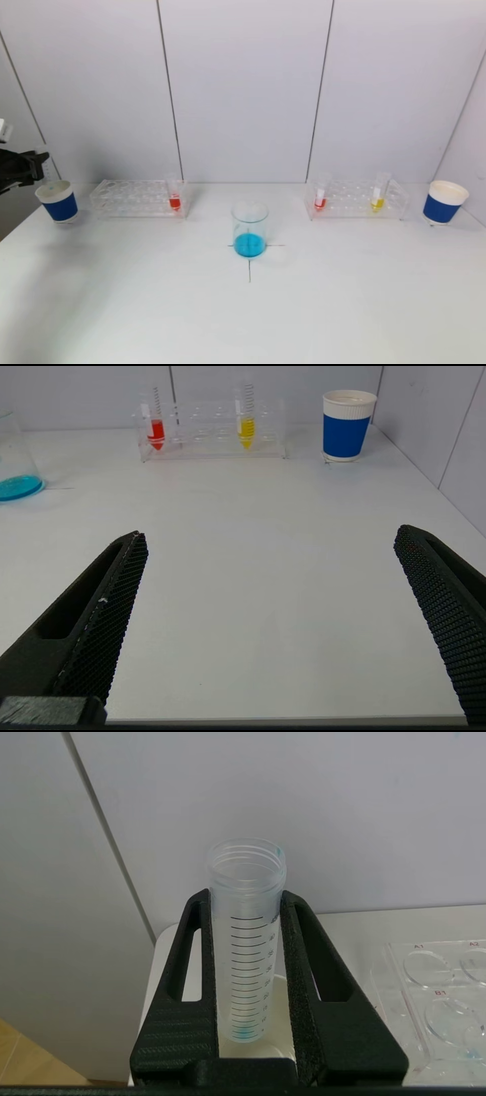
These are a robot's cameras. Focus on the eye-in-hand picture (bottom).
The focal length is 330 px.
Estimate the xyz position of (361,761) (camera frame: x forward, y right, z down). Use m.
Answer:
(0.237, 0.084, -0.109)

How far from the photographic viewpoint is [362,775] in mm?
247

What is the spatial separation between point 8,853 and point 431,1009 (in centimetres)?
40.8

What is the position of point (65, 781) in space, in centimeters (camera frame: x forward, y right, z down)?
(24.1, -13.8, -10.3)

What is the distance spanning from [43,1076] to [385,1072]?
1283 mm

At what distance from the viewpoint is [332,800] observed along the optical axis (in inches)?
10.26

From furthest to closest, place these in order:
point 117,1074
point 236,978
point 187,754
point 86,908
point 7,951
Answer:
point 117,1074 > point 7,951 > point 86,908 > point 187,754 > point 236,978

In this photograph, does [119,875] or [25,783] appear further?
[119,875]

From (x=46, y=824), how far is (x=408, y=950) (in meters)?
0.343

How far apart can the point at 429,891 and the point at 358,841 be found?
0.350 ft

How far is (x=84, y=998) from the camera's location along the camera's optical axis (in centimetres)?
55.4

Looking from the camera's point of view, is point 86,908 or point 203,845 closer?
point 203,845

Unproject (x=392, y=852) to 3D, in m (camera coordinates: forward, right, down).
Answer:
(0.302, 0.133, -0.056)

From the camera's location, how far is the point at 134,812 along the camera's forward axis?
26.1 centimetres

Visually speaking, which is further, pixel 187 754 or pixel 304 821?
pixel 304 821

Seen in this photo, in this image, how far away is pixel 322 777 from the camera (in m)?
0.246

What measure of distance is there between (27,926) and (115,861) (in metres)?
0.197

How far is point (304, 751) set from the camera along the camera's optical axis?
0.757 ft

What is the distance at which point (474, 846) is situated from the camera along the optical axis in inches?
11.85

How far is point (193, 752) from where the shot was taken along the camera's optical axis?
22.7cm

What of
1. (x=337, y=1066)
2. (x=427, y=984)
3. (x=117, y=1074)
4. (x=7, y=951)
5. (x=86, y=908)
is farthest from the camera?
(x=117, y=1074)

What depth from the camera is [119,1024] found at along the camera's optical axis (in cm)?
63.7

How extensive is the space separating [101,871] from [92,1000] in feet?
1.126
